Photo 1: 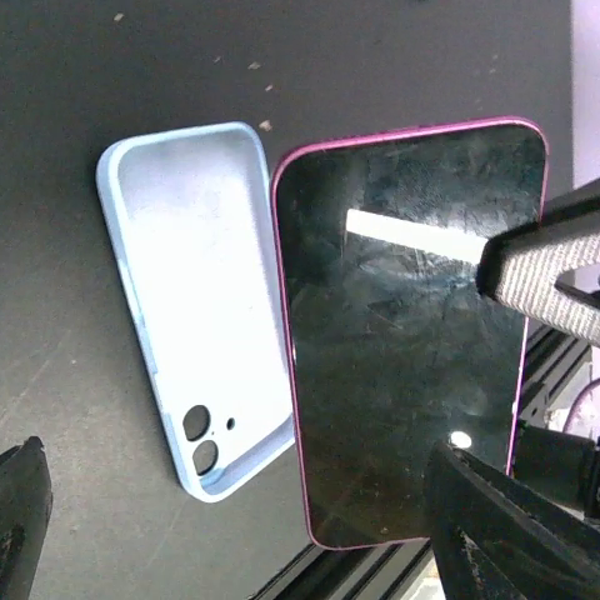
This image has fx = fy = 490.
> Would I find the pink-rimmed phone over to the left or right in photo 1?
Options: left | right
right
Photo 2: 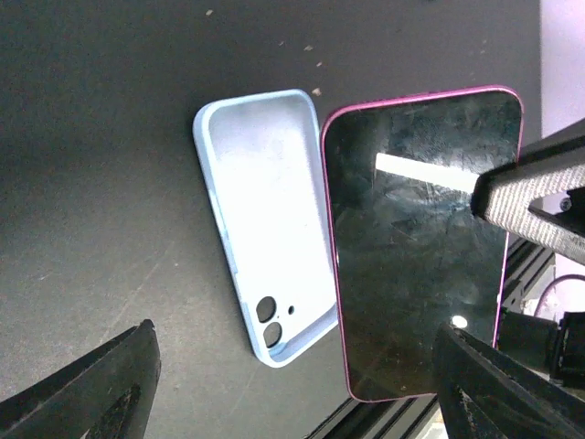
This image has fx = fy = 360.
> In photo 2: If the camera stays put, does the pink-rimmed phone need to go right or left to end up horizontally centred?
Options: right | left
left
